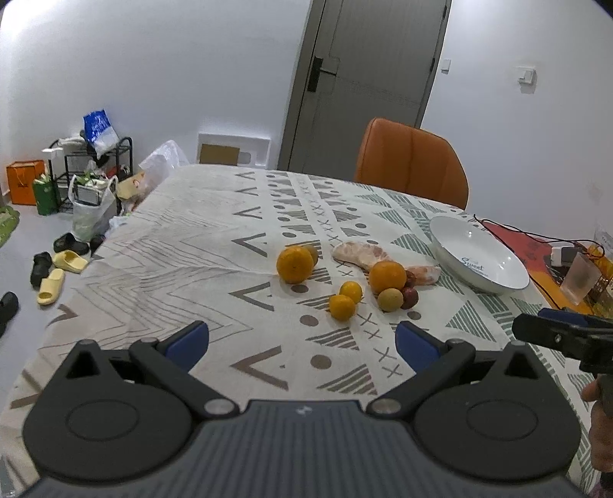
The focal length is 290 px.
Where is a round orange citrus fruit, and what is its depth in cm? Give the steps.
Position in the image: (341, 305)
Endpoints: (329, 308), (355, 308)
Span in the image = 355 − 329 = 26 px
Real span ≈ 2.6 cm
Depth = focal length × real span / span in the image = 290 × 2.6 / 26 = 29.0 cm
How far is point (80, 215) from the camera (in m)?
1.27
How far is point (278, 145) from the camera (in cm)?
168.5
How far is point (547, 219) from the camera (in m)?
0.78
